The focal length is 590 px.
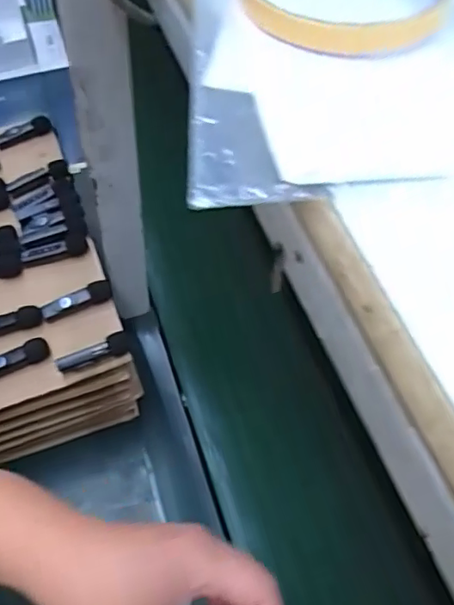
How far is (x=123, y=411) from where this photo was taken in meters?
0.58

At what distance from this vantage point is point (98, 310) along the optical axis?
21.03 inches

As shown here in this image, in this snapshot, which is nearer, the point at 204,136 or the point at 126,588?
the point at 204,136

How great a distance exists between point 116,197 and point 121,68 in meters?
0.13

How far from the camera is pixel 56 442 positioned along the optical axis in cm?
58.8

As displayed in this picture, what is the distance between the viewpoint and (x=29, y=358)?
503 millimetres

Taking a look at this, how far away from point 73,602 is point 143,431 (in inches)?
12.84

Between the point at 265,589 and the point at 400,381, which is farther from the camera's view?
the point at 265,589

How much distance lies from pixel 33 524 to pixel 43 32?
2.965ft

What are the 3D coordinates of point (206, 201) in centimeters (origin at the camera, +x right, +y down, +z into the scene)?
(-0.6, -3.0, 17.5)

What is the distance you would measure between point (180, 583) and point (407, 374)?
0.19 m

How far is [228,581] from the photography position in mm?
293

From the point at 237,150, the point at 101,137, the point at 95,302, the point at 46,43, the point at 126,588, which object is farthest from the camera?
the point at 46,43

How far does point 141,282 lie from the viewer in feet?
2.04

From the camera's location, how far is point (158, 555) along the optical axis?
0.29 metres

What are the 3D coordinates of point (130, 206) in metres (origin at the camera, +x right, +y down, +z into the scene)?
(-0.088, -0.086, 0.522)

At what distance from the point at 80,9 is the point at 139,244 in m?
0.25

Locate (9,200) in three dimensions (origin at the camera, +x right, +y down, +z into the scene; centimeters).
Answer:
(-22.8, -10.7, 59.9)

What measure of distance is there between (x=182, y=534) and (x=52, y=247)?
1.121ft

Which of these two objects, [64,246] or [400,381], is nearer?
[400,381]

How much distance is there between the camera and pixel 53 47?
3.173 ft

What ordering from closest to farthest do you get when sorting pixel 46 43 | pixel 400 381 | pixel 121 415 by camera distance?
pixel 400 381 → pixel 121 415 → pixel 46 43

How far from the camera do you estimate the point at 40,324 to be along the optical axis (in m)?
0.52
